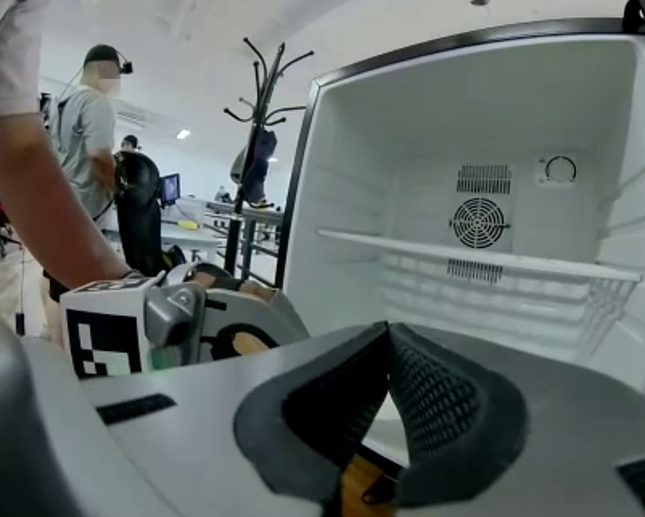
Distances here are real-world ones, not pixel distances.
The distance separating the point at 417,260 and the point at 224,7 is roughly 4.766 m.
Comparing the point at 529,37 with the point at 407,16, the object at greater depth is the point at 407,16.
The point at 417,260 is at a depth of 0.407 m.
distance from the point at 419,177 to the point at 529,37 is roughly 0.303 m
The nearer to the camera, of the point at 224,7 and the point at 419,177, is the point at 419,177.
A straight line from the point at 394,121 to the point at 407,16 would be 3.714 m long.
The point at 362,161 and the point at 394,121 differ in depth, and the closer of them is the point at 394,121.
